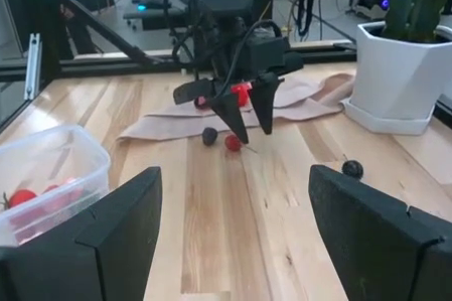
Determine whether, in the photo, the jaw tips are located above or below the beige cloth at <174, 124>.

below

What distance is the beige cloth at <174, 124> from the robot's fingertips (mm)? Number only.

437

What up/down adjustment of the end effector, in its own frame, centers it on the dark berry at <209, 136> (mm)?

down by 137

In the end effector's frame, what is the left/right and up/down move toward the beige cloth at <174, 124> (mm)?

left by 62; down by 139

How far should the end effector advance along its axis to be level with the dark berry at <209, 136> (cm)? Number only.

35.5

